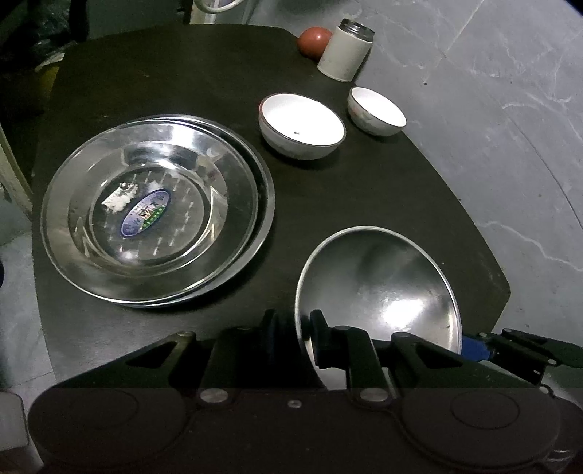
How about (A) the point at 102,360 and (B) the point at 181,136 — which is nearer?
(A) the point at 102,360

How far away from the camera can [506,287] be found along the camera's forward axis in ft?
0.97

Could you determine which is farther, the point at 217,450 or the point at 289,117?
the point at 289,117

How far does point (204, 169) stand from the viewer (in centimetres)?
20.0

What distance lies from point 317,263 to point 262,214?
53 mm

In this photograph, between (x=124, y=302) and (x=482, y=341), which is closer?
(x=124, y=302)

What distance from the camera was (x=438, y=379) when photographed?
6.1 cm

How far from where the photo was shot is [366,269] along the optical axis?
0.18 metres

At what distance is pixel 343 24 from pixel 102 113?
1.214 ft

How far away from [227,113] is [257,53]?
0.20 meters

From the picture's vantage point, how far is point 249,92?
299mm

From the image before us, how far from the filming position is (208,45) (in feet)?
1.11

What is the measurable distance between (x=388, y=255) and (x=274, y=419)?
0.15 meters

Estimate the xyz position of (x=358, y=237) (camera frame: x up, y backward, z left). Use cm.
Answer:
(0.8, -17.2, -4.1)

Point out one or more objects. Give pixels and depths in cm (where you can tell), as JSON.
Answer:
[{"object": "smaller white bowl", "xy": [376, 111]}, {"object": "larger white bowl", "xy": [301, 126], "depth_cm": 27.2}, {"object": "white canister", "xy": [346, 49], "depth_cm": 34.4}, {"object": "steel bowl", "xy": [386, 292], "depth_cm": 18.3}, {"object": "red ball", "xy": [313, 42], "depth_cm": 37.3}, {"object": "oval blue label", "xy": [146, 215], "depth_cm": 17.5}]

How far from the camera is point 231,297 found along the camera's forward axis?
0.18 meters

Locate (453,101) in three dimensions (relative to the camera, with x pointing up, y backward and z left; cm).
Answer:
(20.9, -29.3, -22.2)

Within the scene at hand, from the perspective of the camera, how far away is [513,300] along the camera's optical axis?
0.30 meters
